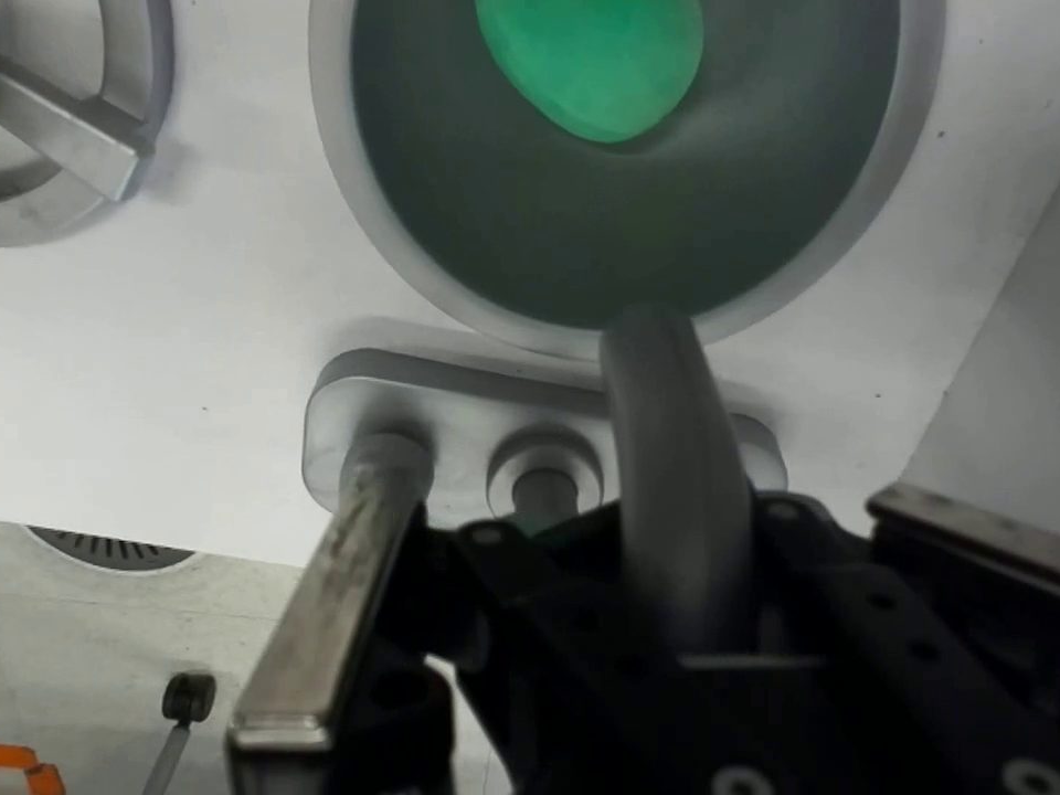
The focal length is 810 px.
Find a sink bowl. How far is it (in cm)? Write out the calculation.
Pixel: (544, 228)
Endpoints: (336, 178), (898, 178)
Size in pixels = 898 − 336 = 562 px
Physical size ≈ 15.5 cm
Distance from the camera = focal length × physical size / size in pixels = 810 × 15.5 / 562 = 22.3 cm
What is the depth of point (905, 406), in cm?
26.3
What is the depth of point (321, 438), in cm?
24.9
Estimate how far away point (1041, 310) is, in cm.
22.3
